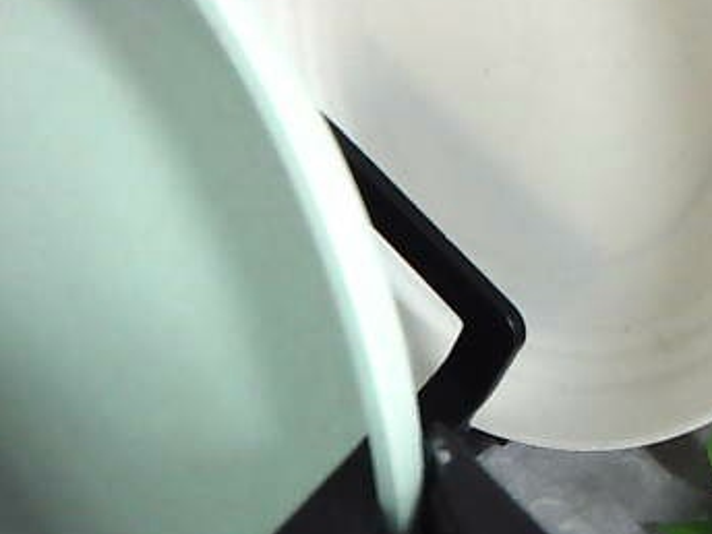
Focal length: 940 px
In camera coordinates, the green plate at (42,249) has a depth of 17.1 centimetres.
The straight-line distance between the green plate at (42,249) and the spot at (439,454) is 8.8 centimetres.
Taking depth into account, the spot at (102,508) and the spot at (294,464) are 5.1 centimetres apart.
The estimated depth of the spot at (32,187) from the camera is 16.8 centimetres.
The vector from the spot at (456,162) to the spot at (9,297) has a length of 14.0 centimetres.
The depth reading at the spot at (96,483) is 17.8 centimetres.
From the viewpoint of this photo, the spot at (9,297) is 18.0 centimetres away.
